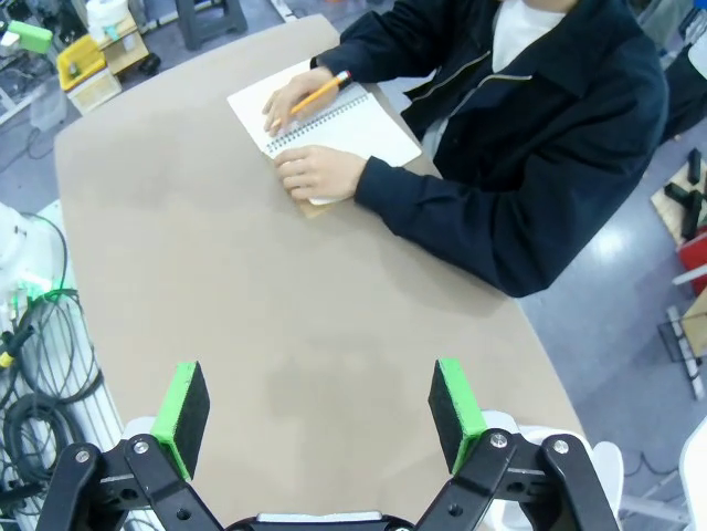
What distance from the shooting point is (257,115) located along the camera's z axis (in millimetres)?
617

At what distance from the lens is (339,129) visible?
615mm

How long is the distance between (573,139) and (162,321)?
58.4cm

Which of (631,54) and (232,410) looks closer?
(631,54)

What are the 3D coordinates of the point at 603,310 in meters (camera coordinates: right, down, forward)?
(1.066, 0.148, 1.483)

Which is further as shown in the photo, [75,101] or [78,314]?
[75,101]

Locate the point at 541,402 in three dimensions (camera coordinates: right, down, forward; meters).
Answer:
(0.270, 0.182, 0.516)

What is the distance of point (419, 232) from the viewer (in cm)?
52.8

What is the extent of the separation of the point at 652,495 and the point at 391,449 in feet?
5.648

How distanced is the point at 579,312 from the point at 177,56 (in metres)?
2.218

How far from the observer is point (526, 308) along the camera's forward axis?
147.2 cm

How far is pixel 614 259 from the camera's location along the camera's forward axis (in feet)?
5.088

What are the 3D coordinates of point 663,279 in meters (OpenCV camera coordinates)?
(1.504, 0.018, 1.542)

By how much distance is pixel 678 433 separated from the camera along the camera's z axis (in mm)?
1345

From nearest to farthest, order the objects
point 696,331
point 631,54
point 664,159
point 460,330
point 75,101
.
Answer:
point 631,54 < point 460,330 < point 696,331 < point 75,101 < point 664,159

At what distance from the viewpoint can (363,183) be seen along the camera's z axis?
533 mm

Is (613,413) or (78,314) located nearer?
(78,314)

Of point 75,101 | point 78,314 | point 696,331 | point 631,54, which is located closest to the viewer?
point 631,54

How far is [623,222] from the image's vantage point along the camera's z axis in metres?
1.605

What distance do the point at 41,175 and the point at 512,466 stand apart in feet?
7.257

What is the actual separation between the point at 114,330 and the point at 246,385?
0.220m

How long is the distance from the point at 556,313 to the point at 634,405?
58.5 centimetres

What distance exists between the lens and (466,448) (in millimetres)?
100
